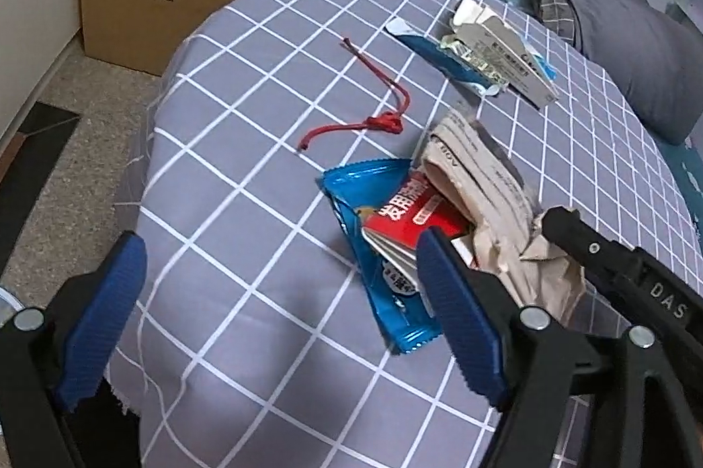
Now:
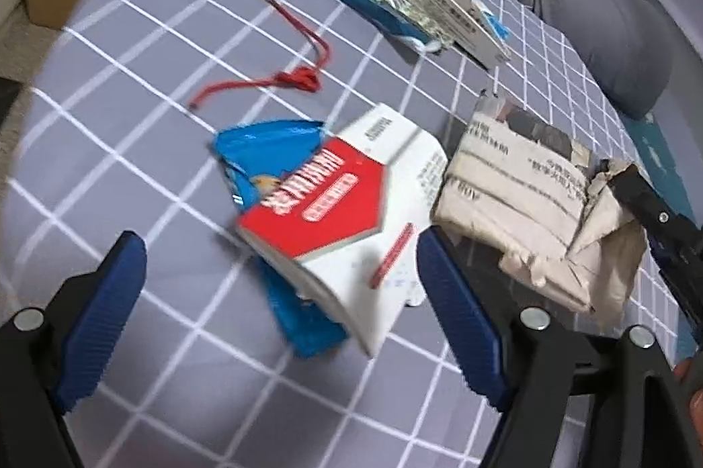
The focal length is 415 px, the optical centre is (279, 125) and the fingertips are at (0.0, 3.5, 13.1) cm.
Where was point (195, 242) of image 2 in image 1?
[311, 262]
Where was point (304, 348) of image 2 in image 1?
[403, 347]
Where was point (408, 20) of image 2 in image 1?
[470, 66]
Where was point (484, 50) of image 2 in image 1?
[535, 90]
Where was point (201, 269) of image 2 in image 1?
[317, 284]
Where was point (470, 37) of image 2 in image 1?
[523, 79]
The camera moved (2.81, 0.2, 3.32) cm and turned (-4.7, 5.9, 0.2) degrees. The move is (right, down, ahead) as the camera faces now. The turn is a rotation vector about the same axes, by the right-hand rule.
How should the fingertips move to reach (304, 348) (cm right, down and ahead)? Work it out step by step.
Match in image 1: (403, 347)
Lens distortion: too large to triangulate
Depth by eye ≈ 13.6 cm
Right of the camera ≈ 0.9 cm
Down from the camera ≈ 8.2 cm
Offset = (right, down, depth) − fingertips = (0.9, 8.2, 13.6) − (0.0, 3.5, 13.1) = (0.9, 4.7, 0.5) cm
Would closing now pinch that exact spot? no
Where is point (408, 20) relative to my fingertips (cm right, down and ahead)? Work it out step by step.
Match in image 1: (470, 66)
Lens distortion: too large to triangulate
Depth by eye ≈ 28.4 cm
Right of the camera ≈ 9.4 cm
Down from the camera ≈ -7.6 cm
Offset = (right, down, depth) − fingertips = (9.4, -7.6, 28.4) − (0.0, 3.5, 13.1) = (9.4, -11.1, 15.3) cm
Would closing now pinch that exact spot? no
